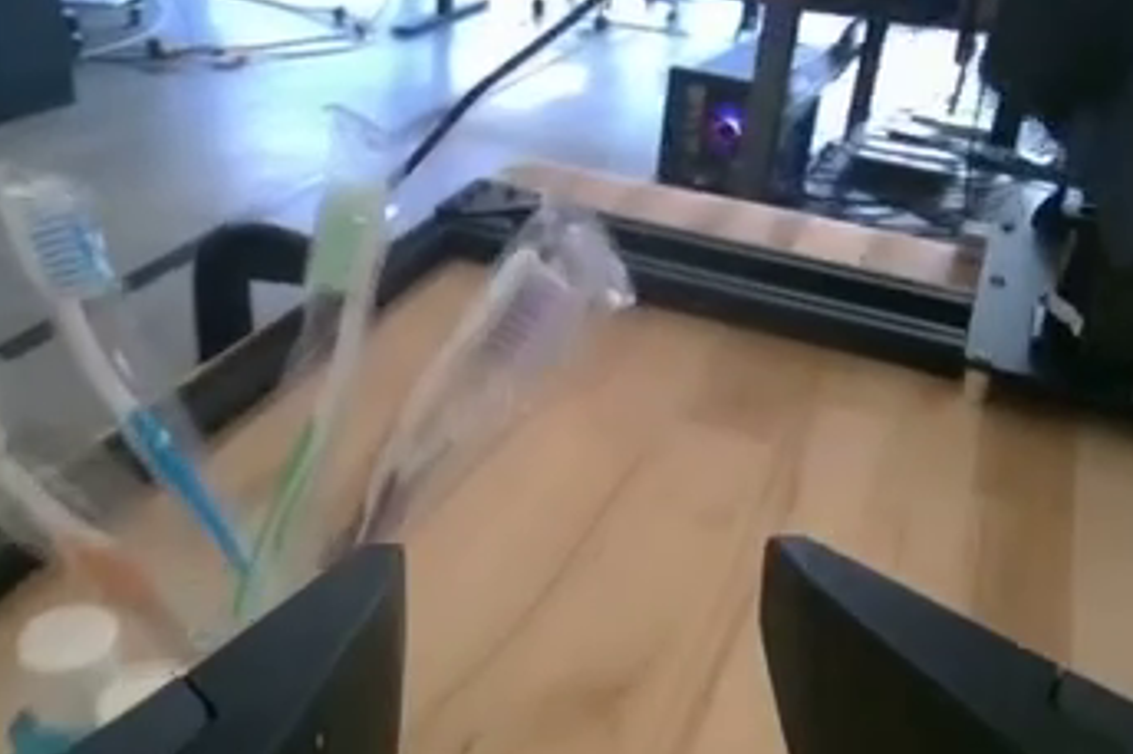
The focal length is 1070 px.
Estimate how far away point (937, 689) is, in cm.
7.1
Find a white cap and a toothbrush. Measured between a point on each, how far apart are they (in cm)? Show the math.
White cap: pixel (70, 637), depth ≈ 24.5 cm
Toothbrush: pixel (47, 218), depth ≈ 25.6 cm
Gap in the image plane ≈ 9.9 cm
Depth gap = 25.6 − 24.5 = 1.1 cm
Distance = √(gap in the image plane² + depth gap²) = √(9.9² + 1.1²) = 10.0 cm
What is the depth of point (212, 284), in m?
0.584
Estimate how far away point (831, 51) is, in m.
2.429
